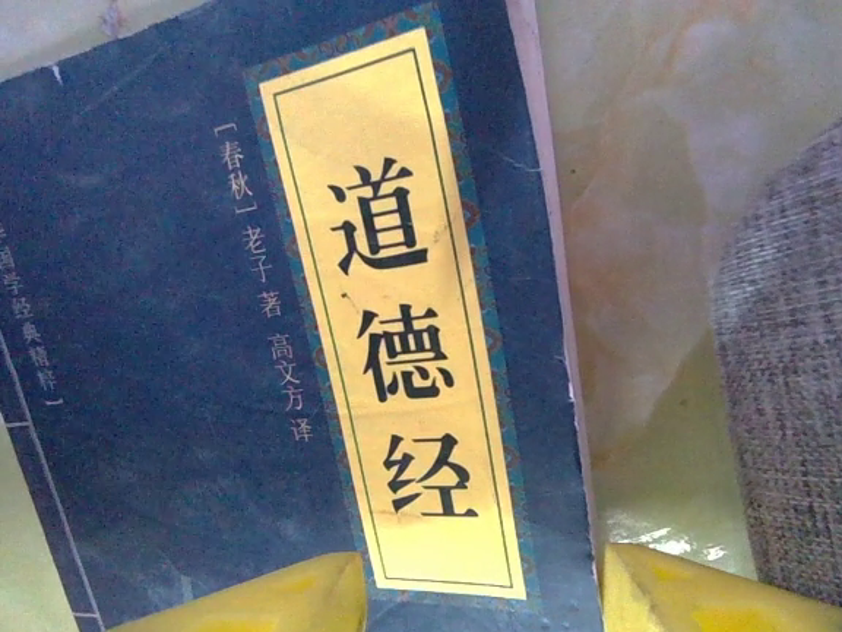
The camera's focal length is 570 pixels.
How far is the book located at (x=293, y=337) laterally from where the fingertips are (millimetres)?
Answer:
Left: 35 mm.
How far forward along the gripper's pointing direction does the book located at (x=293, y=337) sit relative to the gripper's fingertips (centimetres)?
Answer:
2.7 cm.
